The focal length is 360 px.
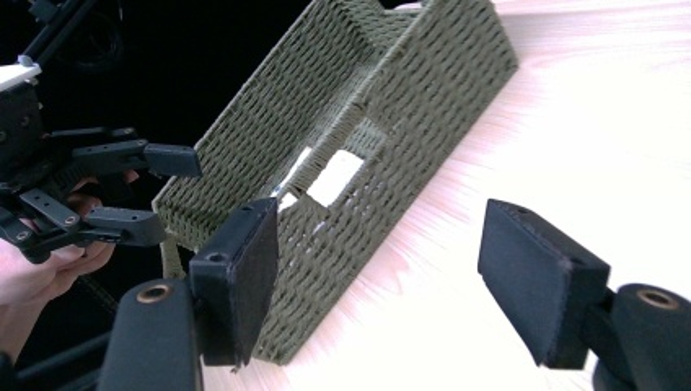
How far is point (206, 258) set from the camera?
69 mm

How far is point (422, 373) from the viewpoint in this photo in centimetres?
25.7

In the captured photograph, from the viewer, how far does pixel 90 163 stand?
25.9 centimetres

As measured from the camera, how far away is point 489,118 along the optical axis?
34.0cm

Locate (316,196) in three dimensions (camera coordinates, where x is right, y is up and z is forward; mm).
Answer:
(-33, -1, 420)

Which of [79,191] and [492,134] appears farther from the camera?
[492,134]

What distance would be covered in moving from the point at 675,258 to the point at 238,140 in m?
0.463

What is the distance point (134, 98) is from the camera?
0.940 metres

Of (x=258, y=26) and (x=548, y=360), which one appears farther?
(x=258, y=26)

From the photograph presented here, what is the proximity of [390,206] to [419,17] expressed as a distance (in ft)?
0.531

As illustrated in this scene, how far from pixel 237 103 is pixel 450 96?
0.291 meters

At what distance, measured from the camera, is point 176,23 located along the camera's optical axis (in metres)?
0.928

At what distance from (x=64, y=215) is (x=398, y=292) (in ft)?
0.801

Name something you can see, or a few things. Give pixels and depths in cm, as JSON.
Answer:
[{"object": "basket", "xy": [365, 105], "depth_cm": 28.7}]

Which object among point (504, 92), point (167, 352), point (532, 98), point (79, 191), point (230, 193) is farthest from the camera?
point (230, 193)

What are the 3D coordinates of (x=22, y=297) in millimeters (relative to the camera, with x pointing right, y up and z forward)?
(-244, -77, 267)

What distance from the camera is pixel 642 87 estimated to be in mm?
263

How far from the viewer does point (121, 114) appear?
0.937m
